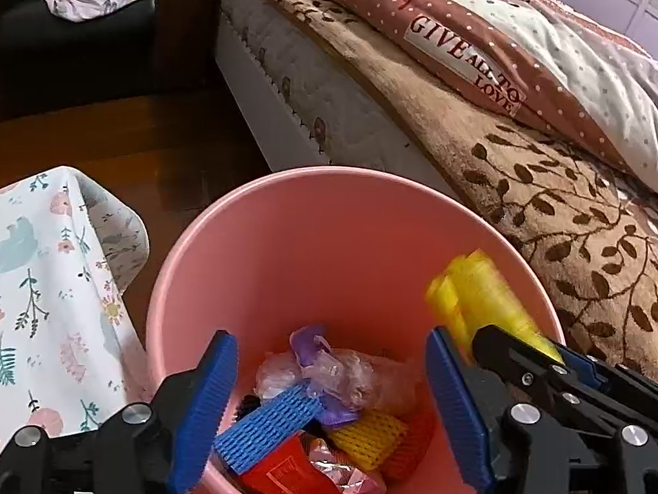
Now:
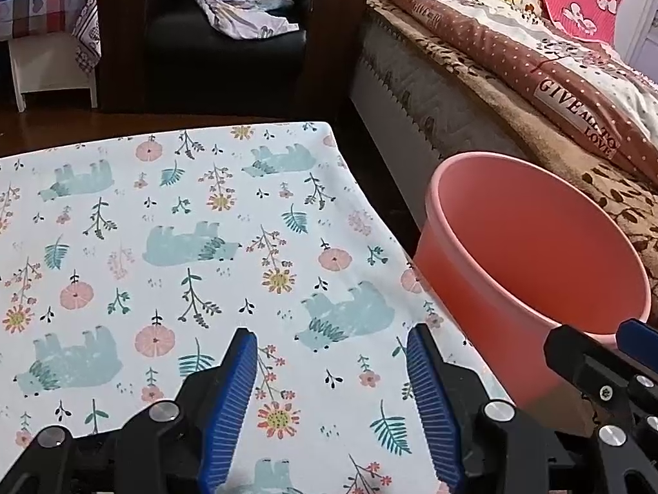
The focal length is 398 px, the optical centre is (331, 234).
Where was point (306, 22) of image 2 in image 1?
out of view
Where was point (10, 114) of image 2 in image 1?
out of view
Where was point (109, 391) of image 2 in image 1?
out of view
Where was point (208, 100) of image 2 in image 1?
[61, 93]
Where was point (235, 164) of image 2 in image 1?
out of view
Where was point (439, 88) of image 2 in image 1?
[294, 41]
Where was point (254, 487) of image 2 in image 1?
out of view
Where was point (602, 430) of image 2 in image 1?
on the gripper
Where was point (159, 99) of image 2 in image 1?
[13, 103]
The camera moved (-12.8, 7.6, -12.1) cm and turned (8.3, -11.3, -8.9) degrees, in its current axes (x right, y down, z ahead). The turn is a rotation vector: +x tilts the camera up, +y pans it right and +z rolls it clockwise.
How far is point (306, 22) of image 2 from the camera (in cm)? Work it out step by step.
Match in image 1: out of view, so can't triangulate
Depth ~ 118.6 cm
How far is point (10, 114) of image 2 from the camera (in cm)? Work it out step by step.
Match in image 1: out of view, so can't triangulate
Depth ~ 115.4 cm
